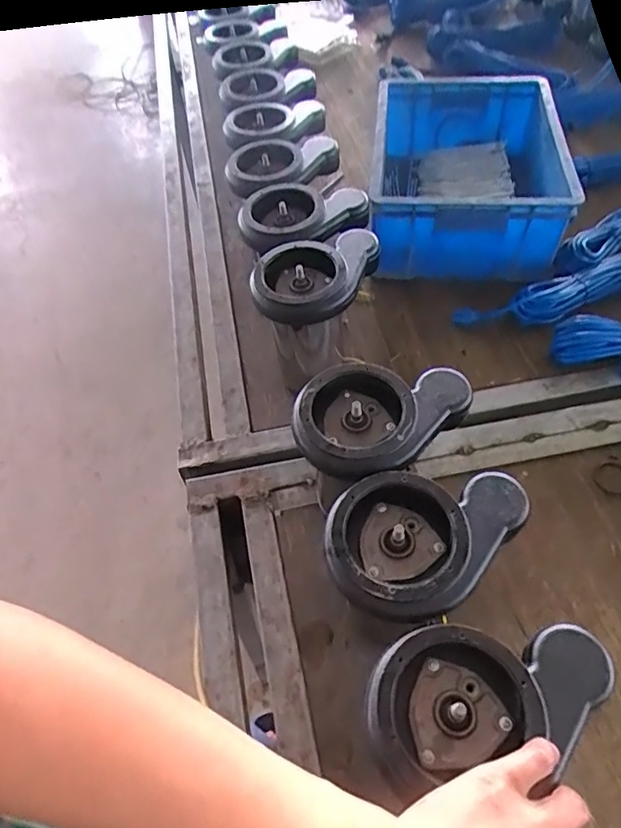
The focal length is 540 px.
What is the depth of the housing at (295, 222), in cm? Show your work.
Edges: (238, 227), (368, 197)
Real span ≈ 17.8 cm
Span in the image = √((368 − 238)² + (227 − 197)²) = 133 px
Depth = focal length × real span ÷ span in the image = 540 × 17.8 ÷ 133 = 72.3 cm
